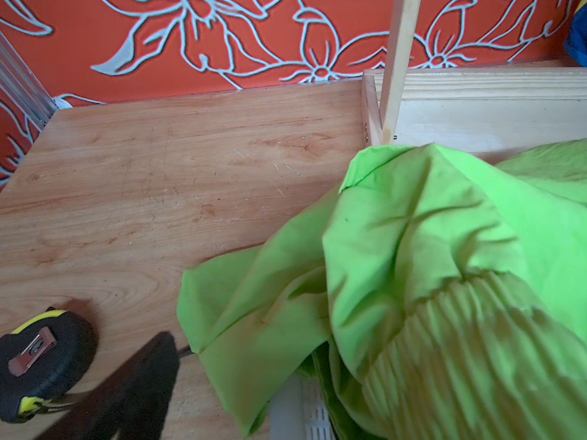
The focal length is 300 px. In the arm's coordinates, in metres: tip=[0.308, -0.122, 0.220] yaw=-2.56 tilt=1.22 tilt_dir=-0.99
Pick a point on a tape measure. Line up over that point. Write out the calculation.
Tape measure: pixel (36, 361)
Going straight down, the gripper lands at: (320, 423)
Gap right in the image ~ -0.236 m
Gap up in the image ~ 0.036 m
Image right, in the arm's axes = (cos(yaw), sin(yaw)) = (cos(-2.56), sin(-2.56)) = (-0.836, -0.549)
Image up, in the arm's axes = (-sin(yaw), cos(yaw)) = (0.549, -0.836)
Move = gap right * image right + gap up * image up = -0.236 * (-0.836, -0.549) + 0.036 * (0.549, -0.836) = (0.217, 0.099) m
New position = tip + move = (0.308, -0.122) + (0.217, 0.099) = (0.525, -0.023) m
Length of the move = sqrt(0.217**2 + 0.099**2) = 0.239 m
Lined up already (within 0.02 m)? 0.239 >= 0.02, so no
